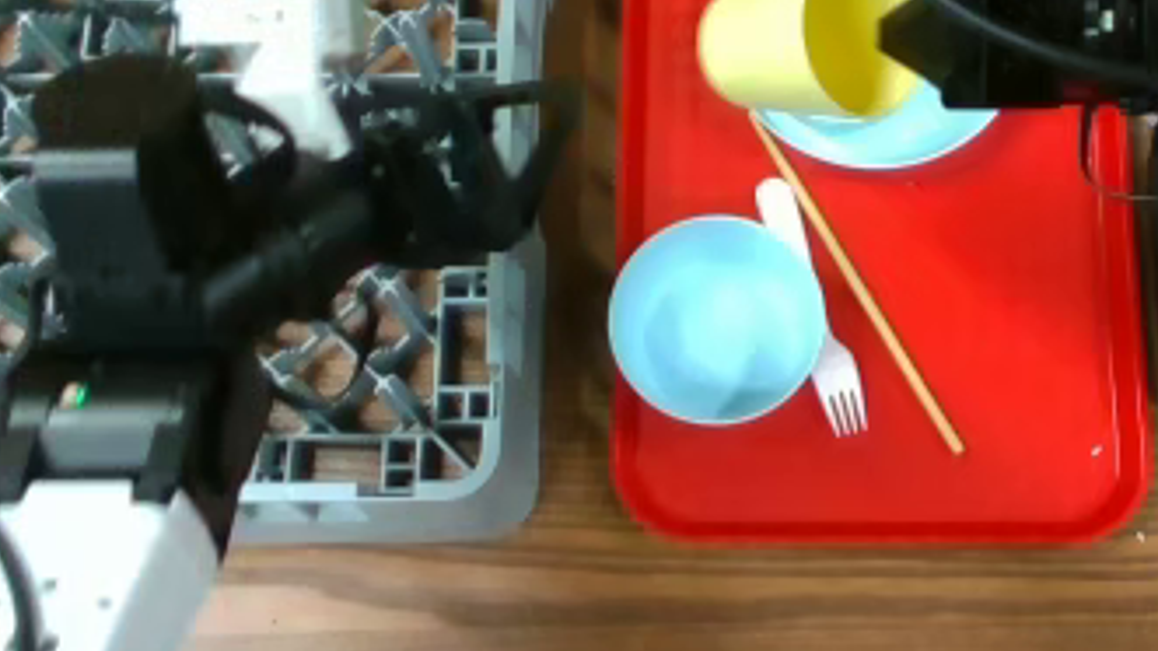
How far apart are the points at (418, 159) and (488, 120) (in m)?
0.032
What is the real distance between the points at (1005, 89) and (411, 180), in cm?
23.7
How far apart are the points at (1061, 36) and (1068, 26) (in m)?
0.005
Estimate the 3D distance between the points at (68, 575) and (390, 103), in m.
0.300
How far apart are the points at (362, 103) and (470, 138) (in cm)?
12.0
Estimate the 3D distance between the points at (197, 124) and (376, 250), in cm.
11.1
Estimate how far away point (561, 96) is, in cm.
68.2
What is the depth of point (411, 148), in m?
0.631
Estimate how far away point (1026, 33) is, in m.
0.629
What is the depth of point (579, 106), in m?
0.692
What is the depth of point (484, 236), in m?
0.653
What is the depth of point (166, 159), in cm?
55.3
